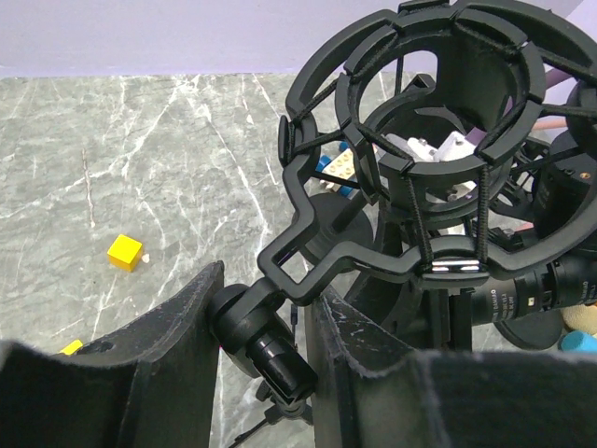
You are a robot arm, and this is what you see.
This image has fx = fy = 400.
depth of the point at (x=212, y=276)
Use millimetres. 126
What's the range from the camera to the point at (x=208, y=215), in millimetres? 482
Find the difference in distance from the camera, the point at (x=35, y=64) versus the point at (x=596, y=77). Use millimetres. 371
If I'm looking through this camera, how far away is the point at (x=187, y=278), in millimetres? 438
